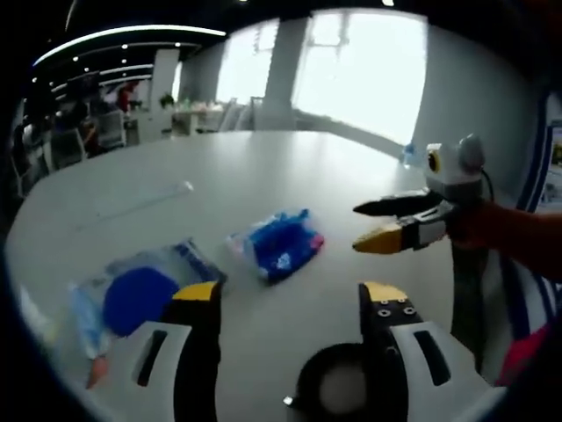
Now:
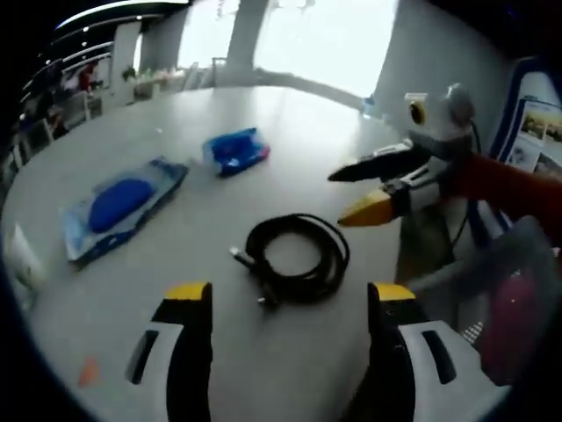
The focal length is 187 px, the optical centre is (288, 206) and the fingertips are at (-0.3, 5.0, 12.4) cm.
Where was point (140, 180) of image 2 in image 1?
[163, 275]
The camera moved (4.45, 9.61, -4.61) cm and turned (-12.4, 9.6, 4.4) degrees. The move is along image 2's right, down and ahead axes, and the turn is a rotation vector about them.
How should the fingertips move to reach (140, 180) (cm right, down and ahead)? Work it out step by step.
Match in image 1: (163, 275)
Lens distortion: too large to triangulate
Estimated depth ≈ 20.9 cm
Right of the camera ≈ -21.9 cm
Down from the camera ≈ -3.7 cm
From the fingertips = (right, down, depth) − fingertips = (-21.9, -3.7, 20.9) − (-0.3, 5.0, 12.4) = (-21.6, -8.7, 8.5) cm
Between the fingers? no
